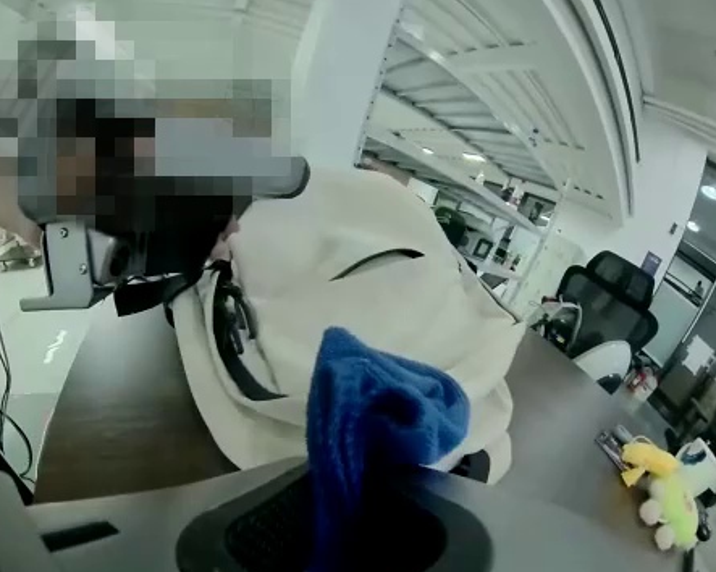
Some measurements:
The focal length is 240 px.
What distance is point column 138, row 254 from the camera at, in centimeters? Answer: 12.1 centimeters
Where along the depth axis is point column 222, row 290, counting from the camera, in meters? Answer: 0.189 meters
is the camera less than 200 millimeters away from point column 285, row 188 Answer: yep
